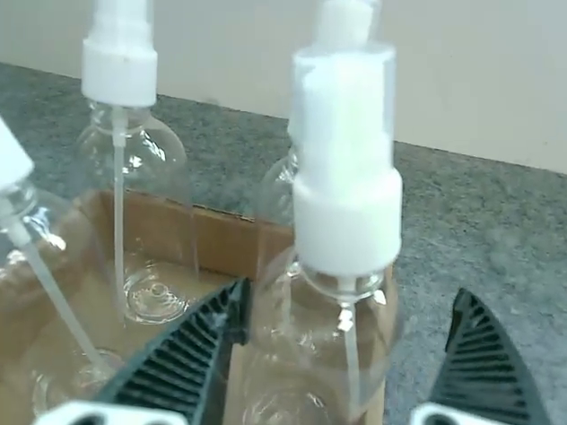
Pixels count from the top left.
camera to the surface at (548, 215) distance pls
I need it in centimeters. It's roughly 28.5 centimeters from the lens.
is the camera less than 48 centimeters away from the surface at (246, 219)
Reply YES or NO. YES.
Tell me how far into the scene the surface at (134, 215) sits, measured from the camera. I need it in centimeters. 16.0 centimeters or so.
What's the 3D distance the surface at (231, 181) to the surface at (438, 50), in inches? Somewhere around 7.2 inches.
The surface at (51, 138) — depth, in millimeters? Approximately 317 millimeters.
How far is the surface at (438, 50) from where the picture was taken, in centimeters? The surface at (438, 50) sits about 30.1 centimeters away.
